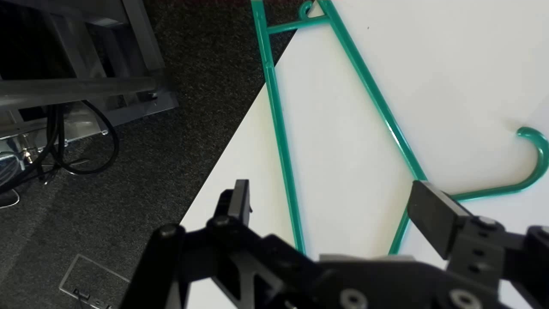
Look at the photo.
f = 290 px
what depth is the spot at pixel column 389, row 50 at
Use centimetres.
23.8 centimeters
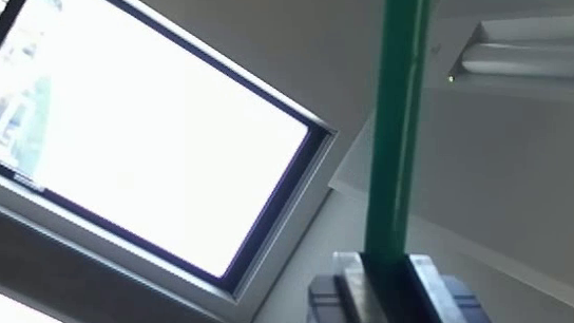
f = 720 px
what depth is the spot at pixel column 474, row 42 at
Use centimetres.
227.8 centimeters
